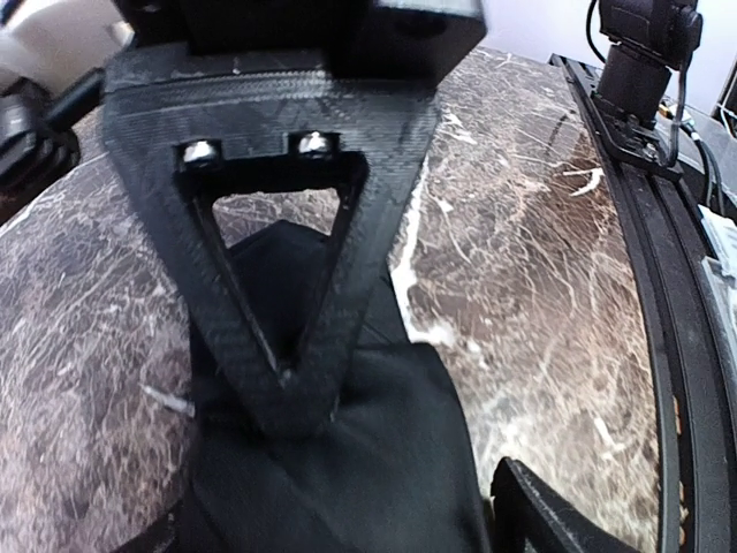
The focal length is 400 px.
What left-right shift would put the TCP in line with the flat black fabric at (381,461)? Laterally, the flat black fabric at (381,461) lies away from the gripper tips by 0.003 meters to the right.
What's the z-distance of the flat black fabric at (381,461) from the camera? From where the picture was taken, the flat black fabric at (381,461) is about 0.092 meters away.
